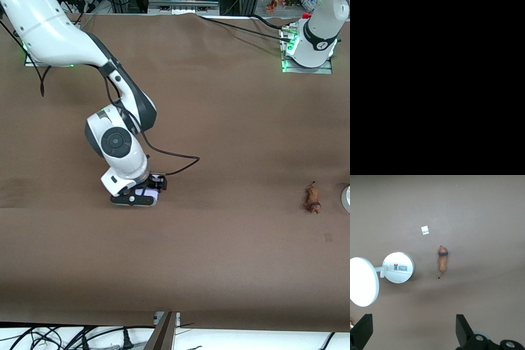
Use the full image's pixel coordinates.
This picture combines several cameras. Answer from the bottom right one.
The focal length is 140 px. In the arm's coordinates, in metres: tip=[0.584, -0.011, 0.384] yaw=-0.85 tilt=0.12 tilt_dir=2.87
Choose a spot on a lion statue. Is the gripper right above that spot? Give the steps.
Lion statue: at (443, 261)
Spot straight below the gripper: (431, 264)
Error right in the image: about 0.045 m
Error up in the image: about 0.019 m
Image right, in the arm's axes = (cos(yaw), sin(yaw)) = (cos(-0.85), sin(-0.85)) = (0.660, -0.751)
Image up, in the arm's axes = (-sin(yaw), cos(yaw)) = (0.751, 0.660)
Move = error right * image right + error up * image up = 0.045 * (0.660, -0.751) + 0.019 * (0.751, 0.660) = (0.044, -0.021) m
New position = tip + move = (0.584, -0.011) + (0.044, -0.021) = (0.628, -0.032) m
Length of the move = sqrt(0.044^2 + (-0.021)^2) = 0.049 m
Lined up (within 0.02 m)? 0.049 >= 0.02, so no
